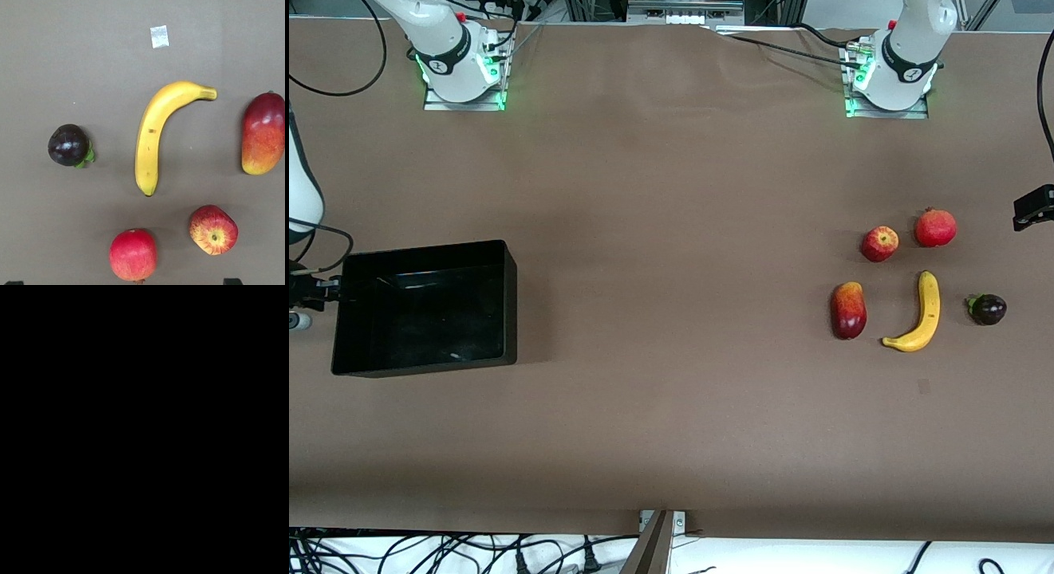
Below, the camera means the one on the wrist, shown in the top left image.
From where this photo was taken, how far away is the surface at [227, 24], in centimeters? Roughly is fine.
Looks like 50 cm.
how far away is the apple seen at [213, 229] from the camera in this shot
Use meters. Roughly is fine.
Estimated at 0.48 m.
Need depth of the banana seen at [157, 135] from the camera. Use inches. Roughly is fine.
That's 19 in.
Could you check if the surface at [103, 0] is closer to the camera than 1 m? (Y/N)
Y.
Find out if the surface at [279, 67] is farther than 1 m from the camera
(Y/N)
N.
